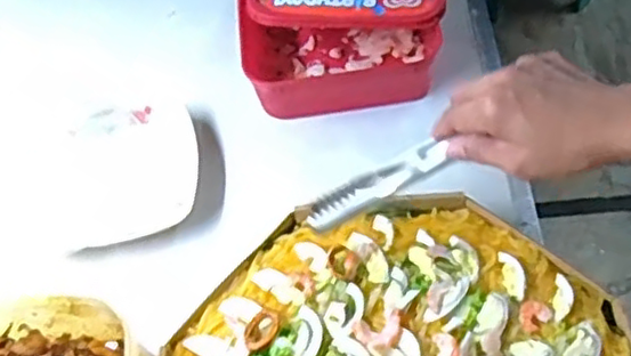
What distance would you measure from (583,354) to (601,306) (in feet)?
0.170

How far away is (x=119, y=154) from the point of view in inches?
28.50

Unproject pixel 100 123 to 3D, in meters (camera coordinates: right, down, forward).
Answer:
(-0.217, -0.056, 0.754)

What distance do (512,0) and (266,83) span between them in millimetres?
1114

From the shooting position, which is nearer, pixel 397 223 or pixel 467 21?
pixel 397 223

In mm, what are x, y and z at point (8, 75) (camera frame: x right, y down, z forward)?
(-348, -117, 843)

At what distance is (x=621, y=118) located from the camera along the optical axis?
16.55 inches

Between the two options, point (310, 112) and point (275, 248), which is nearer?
point (275, 248)

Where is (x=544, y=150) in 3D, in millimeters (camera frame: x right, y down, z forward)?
(139, -17, 440)

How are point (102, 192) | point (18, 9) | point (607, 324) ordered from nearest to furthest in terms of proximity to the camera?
point (607, 324)
point (102, 192)
point (18, 9)

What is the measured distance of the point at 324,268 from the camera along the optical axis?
0.611m

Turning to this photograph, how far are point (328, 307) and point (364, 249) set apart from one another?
58 millimetres

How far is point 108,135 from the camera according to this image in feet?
2.441

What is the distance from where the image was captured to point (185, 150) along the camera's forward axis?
703 mm

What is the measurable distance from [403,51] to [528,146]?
1.112 ft

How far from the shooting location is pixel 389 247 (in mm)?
627

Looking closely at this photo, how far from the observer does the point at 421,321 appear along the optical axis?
0.579m

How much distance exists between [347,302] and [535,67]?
0.240 m

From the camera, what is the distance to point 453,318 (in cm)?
57.8

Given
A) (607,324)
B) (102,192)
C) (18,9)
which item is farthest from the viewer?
(18,9)

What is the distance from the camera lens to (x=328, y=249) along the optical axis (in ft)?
2.064

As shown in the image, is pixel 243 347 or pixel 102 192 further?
pixel 102 192

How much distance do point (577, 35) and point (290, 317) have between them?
1158 millimetres
